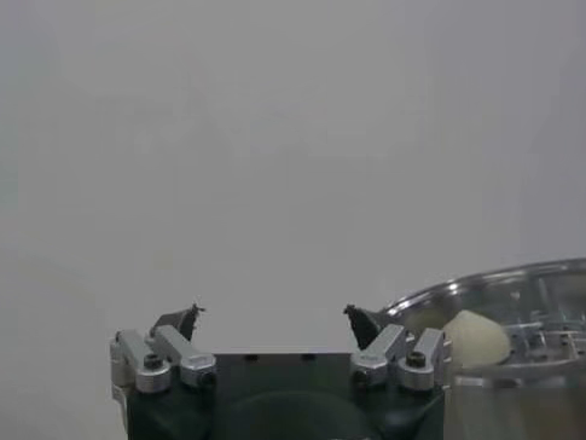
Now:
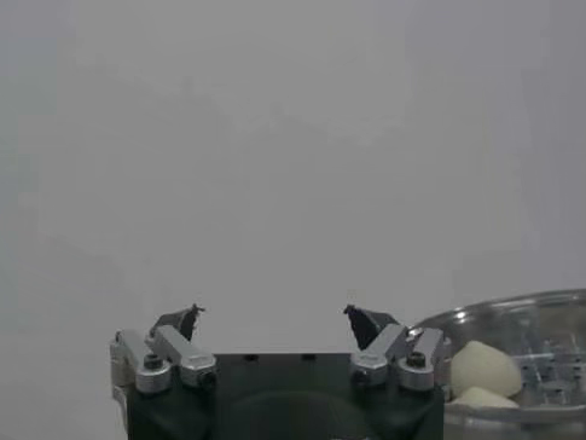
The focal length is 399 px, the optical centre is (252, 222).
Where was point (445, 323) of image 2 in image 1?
[437, 295]
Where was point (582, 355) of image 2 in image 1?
[570, 324]
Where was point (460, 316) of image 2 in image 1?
[453, 287]
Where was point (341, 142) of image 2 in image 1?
[336, 118]
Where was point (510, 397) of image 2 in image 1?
[498, 363]
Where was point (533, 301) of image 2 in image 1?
[523, 272]
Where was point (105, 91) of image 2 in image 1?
[99, 67]
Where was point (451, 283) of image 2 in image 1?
[444, 259]
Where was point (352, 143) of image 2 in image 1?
[347, 119]
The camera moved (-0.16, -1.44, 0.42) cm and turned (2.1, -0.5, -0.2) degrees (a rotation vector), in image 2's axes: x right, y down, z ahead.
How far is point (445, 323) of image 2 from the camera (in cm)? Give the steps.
In image 1: (437, 295)
Lens distortion: small
With the camera's turn undone = (437, 295) rotated by (-2.1, 0.5, 0.2) degrees = (442, 311)
Disparity in y = 311 - 323 = -12 px
Pixels from centre = 311 - 222 = 89 px
Depth = (focal length · move down - pixels from centre · move ahead) / disparity = (399 · (-1.44) - 89 · 0.42) / (-12) = (-574.56 - 37.38) / (-12) = -611.94 / (-12) = 51.0 cm
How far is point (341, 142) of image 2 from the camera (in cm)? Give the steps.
In image 1: (336, 118)
Lens distortion: small
With the camera's turn undone = (336, 118) rotated by (-2.1, 0.5, 0.2) degrees = (339, 134)
Disparity in y = 134 - 142 = -8 px, too small to triangulate
Depth by eye ≈ 69.6 cm
